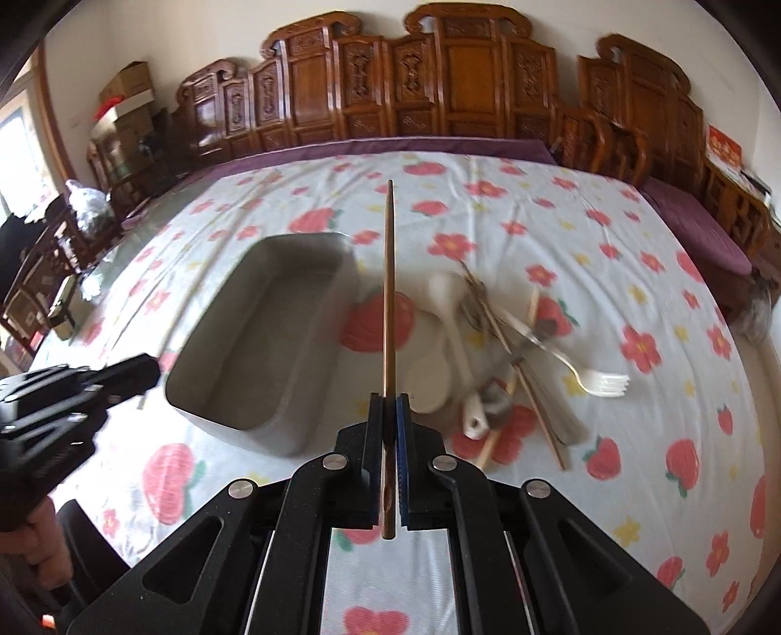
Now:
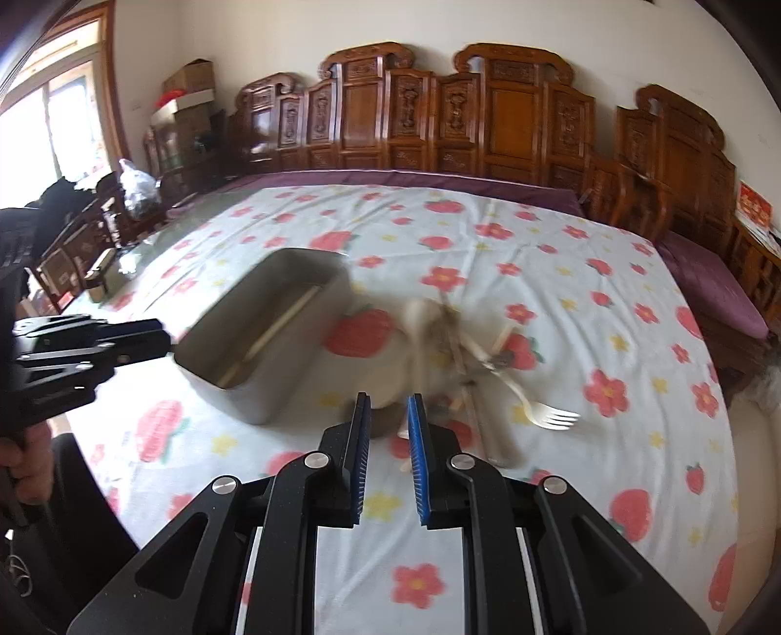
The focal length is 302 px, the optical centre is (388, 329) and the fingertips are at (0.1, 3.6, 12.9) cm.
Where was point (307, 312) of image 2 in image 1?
[321, 306]
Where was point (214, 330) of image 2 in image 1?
[204, 350]
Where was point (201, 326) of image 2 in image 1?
[190, 348]
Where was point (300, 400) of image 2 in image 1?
[333, 414]
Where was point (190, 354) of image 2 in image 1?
[183, 386]
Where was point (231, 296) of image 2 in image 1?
[217, 304]
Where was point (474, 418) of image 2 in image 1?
[532, 398]
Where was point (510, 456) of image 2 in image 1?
[573, 431]
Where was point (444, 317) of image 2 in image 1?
[471, 290]
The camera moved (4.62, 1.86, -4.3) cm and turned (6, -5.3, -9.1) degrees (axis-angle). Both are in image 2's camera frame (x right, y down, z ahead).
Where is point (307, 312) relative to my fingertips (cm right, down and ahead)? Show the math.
In image 1: (321, 306)
Lens distortion: small
Corrected for the turn = (321, 306) rotated by (-6, 5.3, 9.1) degrees = (352, 330)
Disparity in x = 352 − 307 = 45 px
Pixels from centre = 352 − 388 = -36 px
Depth = (focal length × move right − pixels from centre × move ahead) ÷ disparity = (302 × 4.62 − (-36) × (-4.3)) ÷ 45 = (1395.24 − 154.8) ÷ 45 = 1240.44 ÷ 45 = 27.6 cm
Right of the camera ≈ -7.6 cm
Down from the camera ≈ -1.6 cm
Offset = (right, down, depth) − fingertips = (-7.6, -1.6, 27.6) − (0.1, 3.6, 12.9) = (-7.7, -5.2, 14.7) cm
Between the fingers? no
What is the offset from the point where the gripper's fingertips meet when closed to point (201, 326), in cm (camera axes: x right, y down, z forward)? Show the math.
In image 1: (190, 348)
Lens distortion: large, but it has little effect on this depth
Corrected for the turn = (190, 348) rotated by (-6, 5.3, 9.1) degrees = (224, 350)
Disparity in y = 350 − 326 = 24 px
Pixels from centre = 350 − 329 = 21 px
Depth = (focal length × move down − pixels from centre × move ahead) ÷ disparity = (302 × 1.86 − 21 × (-4.3)) ÷ 24 = (561.72 − (-90.3)) ÷ 24 = 652.02 ÷ 24 = 27.2 cm
Right of the camera ≈ -19.6 cm
Down from the camera ≈ -0.4 cm
Offset = (right, down, depth) − fingertips = (-19.6, -0.4, 27.2) − (0.1, 3.6, 12.9) = (-19.7, -4.0, 14.3) cm
Between the fingers? no
